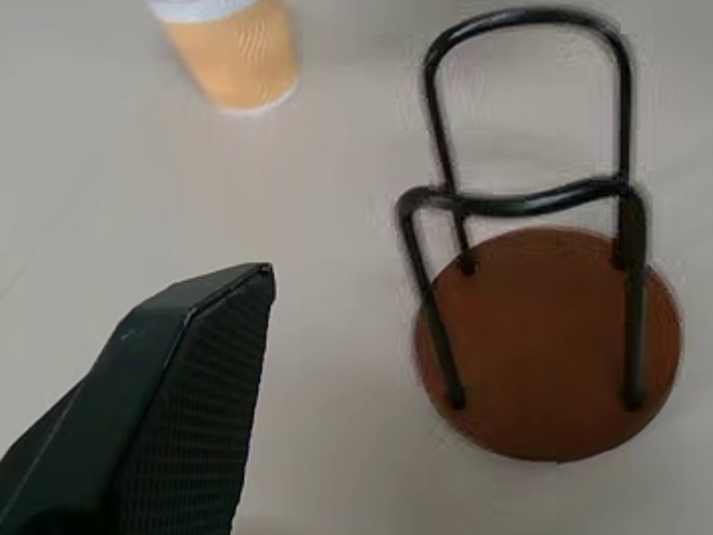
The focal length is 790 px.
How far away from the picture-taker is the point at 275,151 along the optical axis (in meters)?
0.419

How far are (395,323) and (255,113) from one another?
174 mm

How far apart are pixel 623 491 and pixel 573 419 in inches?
1.15

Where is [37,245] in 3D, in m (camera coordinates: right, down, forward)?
(-0.162, -0.012, 0.418)

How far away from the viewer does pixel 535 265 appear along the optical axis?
1.049ft

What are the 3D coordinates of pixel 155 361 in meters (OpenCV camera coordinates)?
(-0.018, 0.008, 0.073)

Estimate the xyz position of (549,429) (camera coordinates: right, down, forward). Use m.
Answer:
(0.069, 0.057, 0.277)

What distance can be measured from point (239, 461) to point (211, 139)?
1.200 ft

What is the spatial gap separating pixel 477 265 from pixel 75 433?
0.270 metres

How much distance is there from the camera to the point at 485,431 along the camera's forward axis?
0.284 m

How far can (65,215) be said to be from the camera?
42.7cm

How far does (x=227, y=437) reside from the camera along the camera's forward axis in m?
0.086

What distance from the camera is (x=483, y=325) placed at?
310 millimetres

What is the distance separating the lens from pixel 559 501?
0.268m

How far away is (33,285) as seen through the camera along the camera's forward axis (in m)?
0.400

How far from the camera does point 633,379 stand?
0.268 metres
